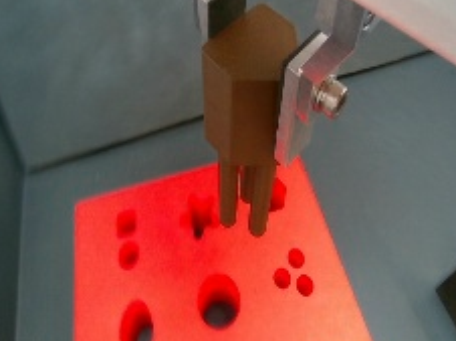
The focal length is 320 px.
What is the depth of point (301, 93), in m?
0.108
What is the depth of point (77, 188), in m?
0.372
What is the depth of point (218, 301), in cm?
30.3
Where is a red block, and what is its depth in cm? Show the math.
Location: (156, 257)
Endpoints: (75, 295), (352, 295)
Span in pixels = 352 - 75 = 277 px
Physical span ≈ 23.4 cm
Distance = focal length × physical span / span in pixels = 320 × 23.4 / 277 = 27.0 cm
